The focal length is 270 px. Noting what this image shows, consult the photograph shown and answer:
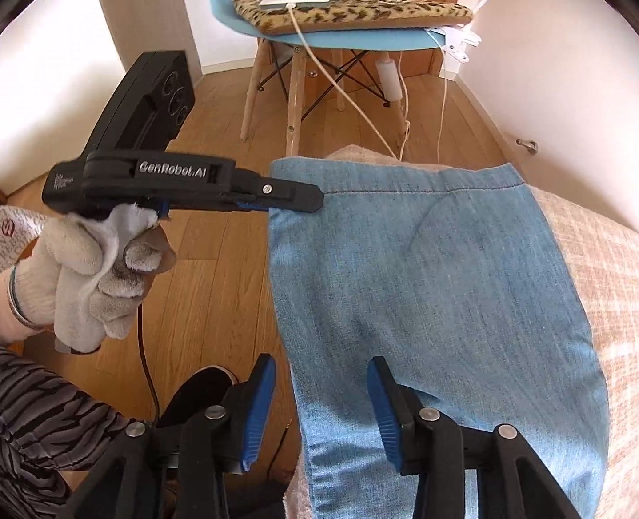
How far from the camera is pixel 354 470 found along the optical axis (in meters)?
0.110

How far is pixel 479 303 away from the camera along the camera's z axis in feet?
0.504

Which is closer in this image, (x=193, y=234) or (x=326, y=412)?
(x=326, y=412)

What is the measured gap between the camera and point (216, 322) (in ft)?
1.729

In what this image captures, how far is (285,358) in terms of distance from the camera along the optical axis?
48.8 centimetres

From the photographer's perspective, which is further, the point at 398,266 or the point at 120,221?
the point at 398,266

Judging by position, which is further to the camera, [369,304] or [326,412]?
[369,304]

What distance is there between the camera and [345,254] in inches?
6.73

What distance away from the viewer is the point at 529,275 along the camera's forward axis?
160mm

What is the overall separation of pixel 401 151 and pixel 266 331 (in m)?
0.624

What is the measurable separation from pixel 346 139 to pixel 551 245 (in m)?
0.715

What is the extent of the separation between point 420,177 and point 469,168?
702 mm

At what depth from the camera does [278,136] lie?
802 millimetres

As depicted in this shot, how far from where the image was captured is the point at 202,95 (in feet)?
3.323

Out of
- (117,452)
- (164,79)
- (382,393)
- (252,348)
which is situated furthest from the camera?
(252,348)

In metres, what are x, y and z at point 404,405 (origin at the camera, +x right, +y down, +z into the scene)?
(0.029, 0.048, 0.079)

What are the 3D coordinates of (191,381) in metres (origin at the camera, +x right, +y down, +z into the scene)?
(-0.238, 0.220, 0.430)

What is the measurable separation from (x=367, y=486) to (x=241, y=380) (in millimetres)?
420

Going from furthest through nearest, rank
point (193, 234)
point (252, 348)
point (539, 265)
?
point (193, 234), point (252, 348), point (539, 265)

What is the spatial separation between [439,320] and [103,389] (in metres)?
0.706

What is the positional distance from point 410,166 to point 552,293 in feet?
0.513

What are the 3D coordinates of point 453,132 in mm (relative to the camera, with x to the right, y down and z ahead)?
(479, -475, 834)

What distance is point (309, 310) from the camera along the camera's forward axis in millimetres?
152
